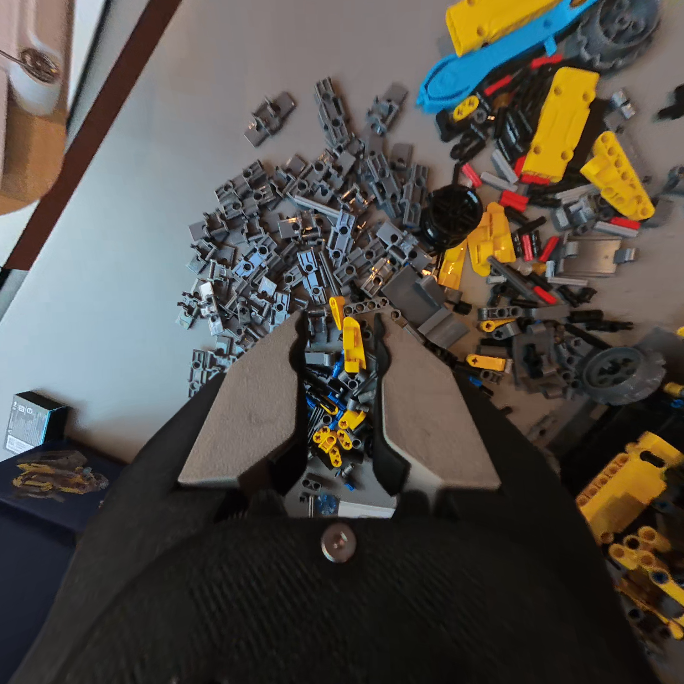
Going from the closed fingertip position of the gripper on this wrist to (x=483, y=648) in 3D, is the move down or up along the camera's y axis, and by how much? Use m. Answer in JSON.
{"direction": "down", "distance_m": 0.057}

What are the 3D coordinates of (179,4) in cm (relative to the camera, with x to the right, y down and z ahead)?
(-10.8, -22.4, 19.1)

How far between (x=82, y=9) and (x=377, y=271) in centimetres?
26.8

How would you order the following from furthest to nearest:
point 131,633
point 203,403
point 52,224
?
1. point 52,224
2. point 203,403
3. point 131,633

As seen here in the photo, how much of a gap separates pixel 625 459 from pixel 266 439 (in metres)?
0.20

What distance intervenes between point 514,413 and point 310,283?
167 millimetres

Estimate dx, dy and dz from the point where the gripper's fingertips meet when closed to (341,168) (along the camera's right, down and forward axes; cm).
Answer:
(0.0, -9.6, 3.2)

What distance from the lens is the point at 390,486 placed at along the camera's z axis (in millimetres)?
75

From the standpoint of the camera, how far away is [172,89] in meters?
0.20

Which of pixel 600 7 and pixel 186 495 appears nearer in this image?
pixel 186 495

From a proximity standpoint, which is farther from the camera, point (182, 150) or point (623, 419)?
point (182, 150)

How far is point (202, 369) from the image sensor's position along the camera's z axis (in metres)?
0.21

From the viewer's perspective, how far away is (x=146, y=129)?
203 millimetres

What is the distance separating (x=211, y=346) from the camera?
8.55 inches

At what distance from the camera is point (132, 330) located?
22.3 centimetres

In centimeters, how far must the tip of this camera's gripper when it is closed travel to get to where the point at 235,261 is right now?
10.3

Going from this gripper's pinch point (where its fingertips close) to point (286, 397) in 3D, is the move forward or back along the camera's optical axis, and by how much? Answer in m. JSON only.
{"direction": "back", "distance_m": 0.068}

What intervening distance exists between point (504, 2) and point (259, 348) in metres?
0.23

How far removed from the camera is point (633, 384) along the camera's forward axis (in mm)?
154

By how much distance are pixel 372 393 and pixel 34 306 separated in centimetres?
27.6

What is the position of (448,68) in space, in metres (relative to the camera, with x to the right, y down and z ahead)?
(0.063, -0.162, 0.169)

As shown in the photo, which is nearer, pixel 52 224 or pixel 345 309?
pixel 345 309

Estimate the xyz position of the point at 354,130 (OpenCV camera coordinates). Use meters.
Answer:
(0.008, -0.138, 0.188)

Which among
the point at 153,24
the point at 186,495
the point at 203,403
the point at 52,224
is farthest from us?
the point at 52,224

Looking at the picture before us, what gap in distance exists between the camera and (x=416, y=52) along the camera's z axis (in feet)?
0.59

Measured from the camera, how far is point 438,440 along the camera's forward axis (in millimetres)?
72

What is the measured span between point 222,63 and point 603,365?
12.26 inches
